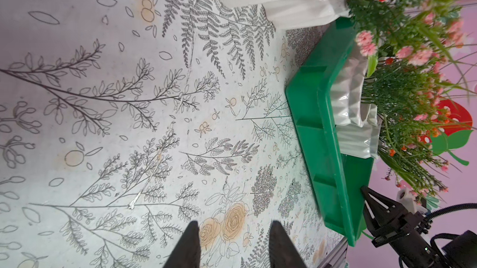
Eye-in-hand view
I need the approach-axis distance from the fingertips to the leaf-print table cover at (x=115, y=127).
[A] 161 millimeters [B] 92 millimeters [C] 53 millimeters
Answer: [C]
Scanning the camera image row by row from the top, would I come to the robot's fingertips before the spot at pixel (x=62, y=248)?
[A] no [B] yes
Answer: [B]
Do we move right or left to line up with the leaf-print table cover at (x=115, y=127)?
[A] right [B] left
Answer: [B]
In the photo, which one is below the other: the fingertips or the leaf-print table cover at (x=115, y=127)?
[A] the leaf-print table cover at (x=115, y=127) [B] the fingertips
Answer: [B]
